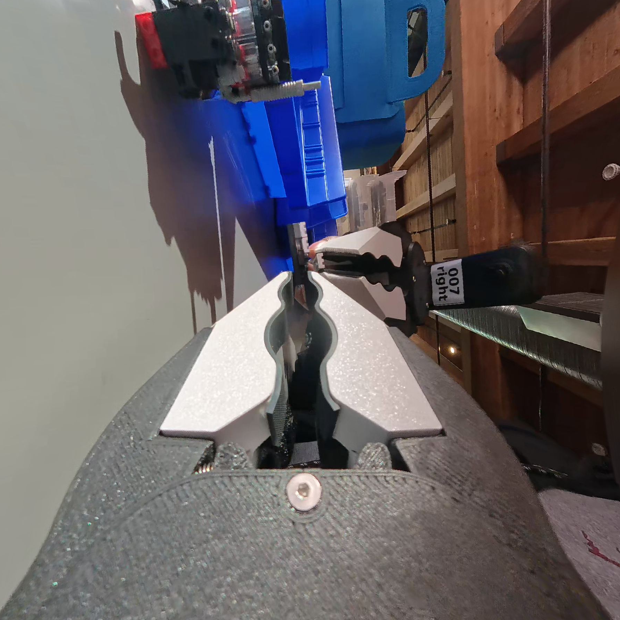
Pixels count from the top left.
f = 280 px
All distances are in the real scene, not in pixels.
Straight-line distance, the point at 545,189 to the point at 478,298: 302 cm.
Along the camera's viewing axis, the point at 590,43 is 246 cm out.
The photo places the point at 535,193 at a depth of 332 cm.
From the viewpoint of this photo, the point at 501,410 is 390 cm away.
